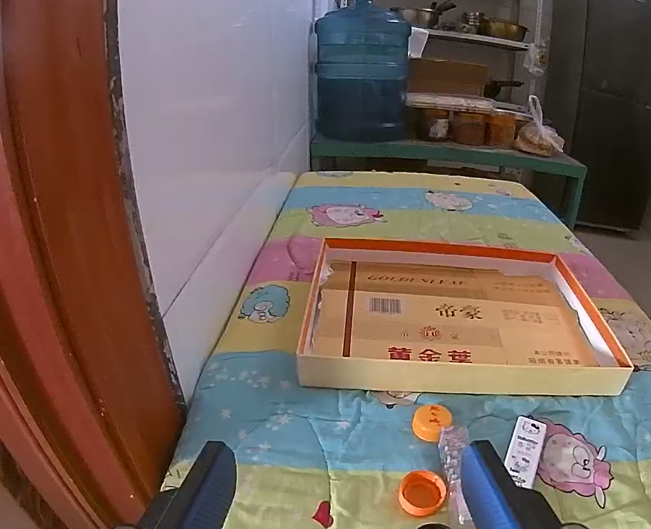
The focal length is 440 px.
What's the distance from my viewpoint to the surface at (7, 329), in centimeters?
Approx. 20.1 centimeters.
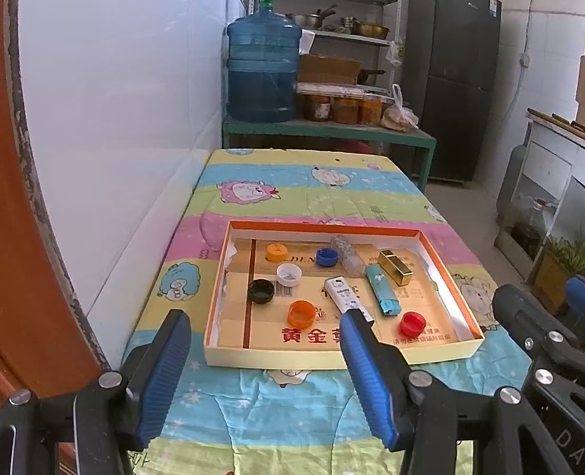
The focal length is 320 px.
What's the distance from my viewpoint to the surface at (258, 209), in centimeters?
Approx. 56.6 centimeters.
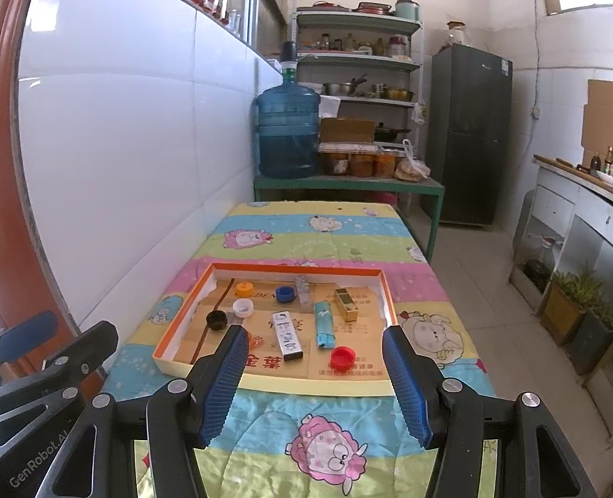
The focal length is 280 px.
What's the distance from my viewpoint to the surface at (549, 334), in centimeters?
Approx. 92.7 centimeters.
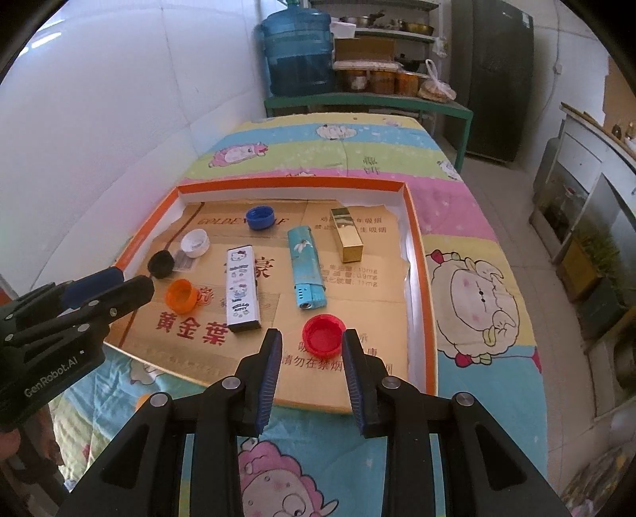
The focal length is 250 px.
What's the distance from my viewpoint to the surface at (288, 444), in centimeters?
Approx. 12.8 centimeters.
